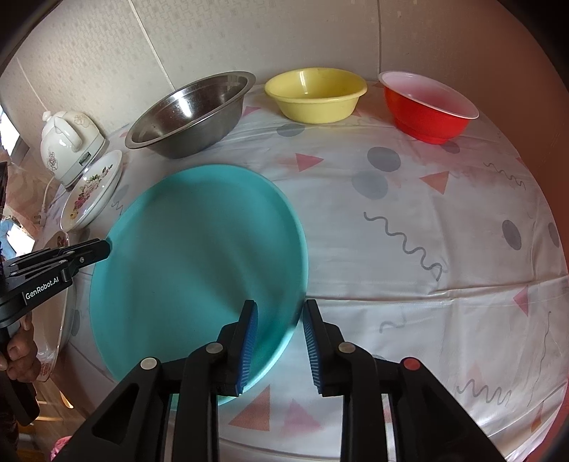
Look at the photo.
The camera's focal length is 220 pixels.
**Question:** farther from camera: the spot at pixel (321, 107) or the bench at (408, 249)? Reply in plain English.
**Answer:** Between the spot at pixel (321, 107) and the bench at (408, 249), the greater distance from the camera belongs to the spot at pixel (321, 107).

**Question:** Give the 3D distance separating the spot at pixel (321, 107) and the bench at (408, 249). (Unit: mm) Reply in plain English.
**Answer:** The Euclidean distance from the spot at pixel (321, 107) to the bench at (408, 249) measures 151 mm.

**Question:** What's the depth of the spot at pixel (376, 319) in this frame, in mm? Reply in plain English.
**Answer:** The spot at pixel (376, 319) is at a depth of 118 mm.

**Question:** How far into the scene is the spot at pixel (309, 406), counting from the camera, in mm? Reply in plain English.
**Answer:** Relative to the camera, the spot at pixel (309, 406) sits at a depth of 102 mm.

